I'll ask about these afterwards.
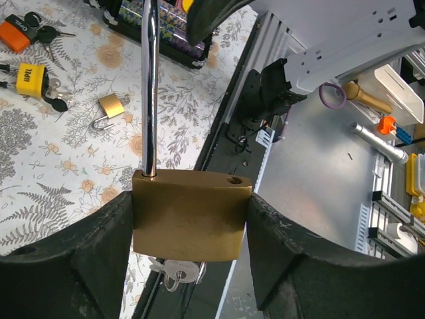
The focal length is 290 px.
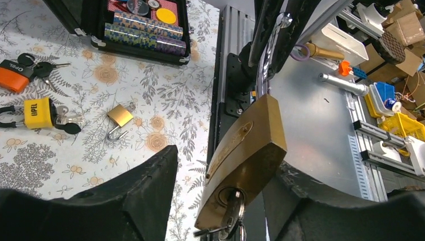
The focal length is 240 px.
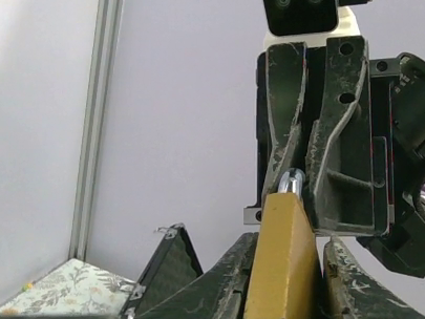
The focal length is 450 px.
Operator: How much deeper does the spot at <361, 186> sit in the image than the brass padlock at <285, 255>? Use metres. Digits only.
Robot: 0.100
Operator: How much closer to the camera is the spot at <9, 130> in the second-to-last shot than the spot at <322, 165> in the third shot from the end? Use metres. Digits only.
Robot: 0.368
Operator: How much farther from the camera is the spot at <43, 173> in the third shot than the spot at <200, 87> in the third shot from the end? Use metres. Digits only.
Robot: 0.314
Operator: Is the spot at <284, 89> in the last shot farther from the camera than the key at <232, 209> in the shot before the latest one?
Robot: Yes.
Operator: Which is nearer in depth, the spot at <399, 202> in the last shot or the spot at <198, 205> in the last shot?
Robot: spot at <399, 202> in the last shot
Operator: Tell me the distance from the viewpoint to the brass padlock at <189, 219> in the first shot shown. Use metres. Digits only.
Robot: 0.136
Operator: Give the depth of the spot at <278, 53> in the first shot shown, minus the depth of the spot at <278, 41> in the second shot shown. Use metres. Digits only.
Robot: 0.630
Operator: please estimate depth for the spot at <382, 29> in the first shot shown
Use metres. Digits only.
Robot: 0.400
